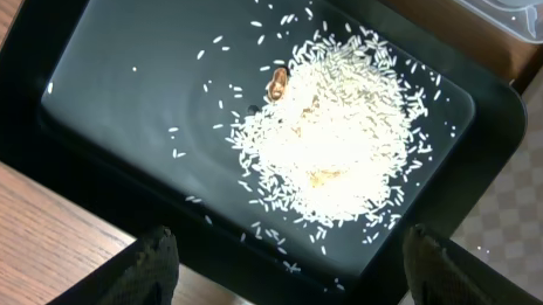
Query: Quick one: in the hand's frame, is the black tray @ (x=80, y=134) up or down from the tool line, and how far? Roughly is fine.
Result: down: 2 inches
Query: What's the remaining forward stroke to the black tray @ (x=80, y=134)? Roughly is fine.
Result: 6 inches
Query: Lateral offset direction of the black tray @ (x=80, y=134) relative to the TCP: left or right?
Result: left
